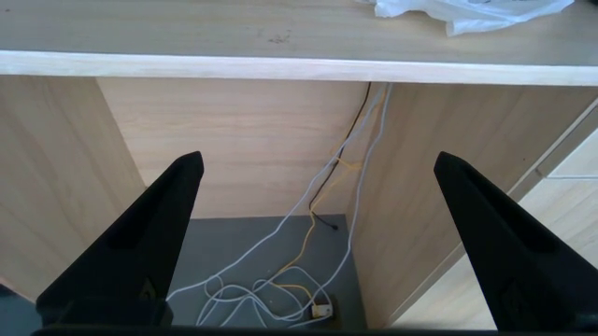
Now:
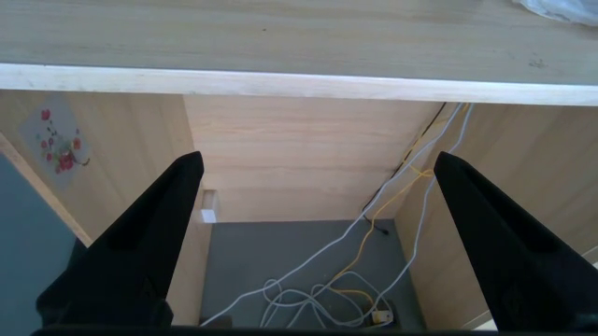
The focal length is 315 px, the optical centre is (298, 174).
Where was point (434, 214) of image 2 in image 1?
[369, 208]
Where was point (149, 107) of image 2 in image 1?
[33, 101]
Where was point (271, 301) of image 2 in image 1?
[211, 296]
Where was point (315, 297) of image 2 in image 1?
[255, 292]
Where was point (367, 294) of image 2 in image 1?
[306, 288]
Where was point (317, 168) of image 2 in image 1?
[253, 163]
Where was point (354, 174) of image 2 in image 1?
[293, 168]
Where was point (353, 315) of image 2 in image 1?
[293, 309]
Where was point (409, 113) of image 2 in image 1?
[334, 106]
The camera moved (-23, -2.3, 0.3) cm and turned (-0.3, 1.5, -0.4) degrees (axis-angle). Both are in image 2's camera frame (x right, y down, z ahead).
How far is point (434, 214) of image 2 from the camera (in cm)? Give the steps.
In image 1: (369, 208)
Lens distortion: small
With the camera's turn undone = (369, 208) rotated by (0.3, -1.5, 0.4) degrees = (360, 207)
Disparity in x = 360 - 434 = -74 px
Pixels from centre = 360 - 298 = 62 px
Depth = (focal length * move right - pixels from centre * move ahead) / disparity = (315 * (-23) - 62 * 0.3) / (-74) = (-7245 - 18.6) / (-74) = -7263.6 / (-74) = 98.2 cm
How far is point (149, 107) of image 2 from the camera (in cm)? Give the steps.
In image 1: (33, 101)
Lens distortion: small
With the camera's turn undone = (33, 101) rotated by (0.3, -1.5, 0.4) degrees = (19, 96)
Disparity in x = 19 - 149 = -130 px
Pixels from centre = 19 - 298 = -279 px
Depth = (focal length * move right - pixels from centre * move ahead) / disparity = (315 * (-23) - (-279) * 0.3) / (-130) = (-7245 - (-83.7)) / (-130) = -7161.3 / (-130) = 55.1 cm
